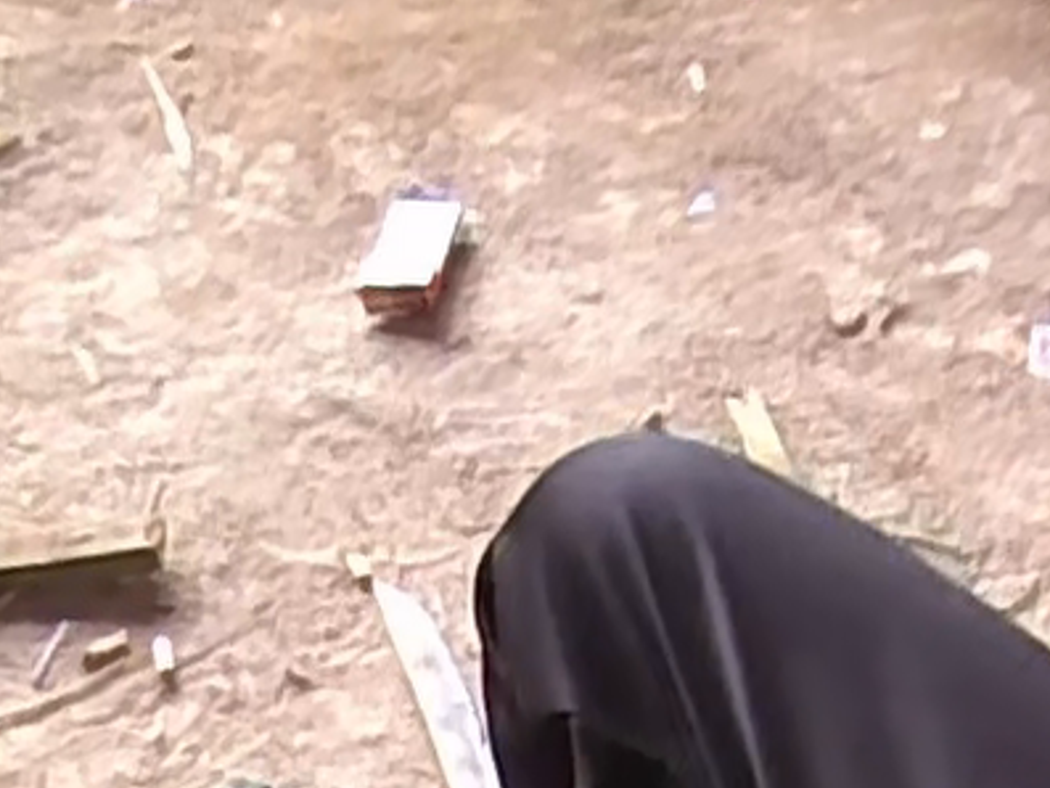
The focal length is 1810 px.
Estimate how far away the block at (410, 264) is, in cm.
132.6
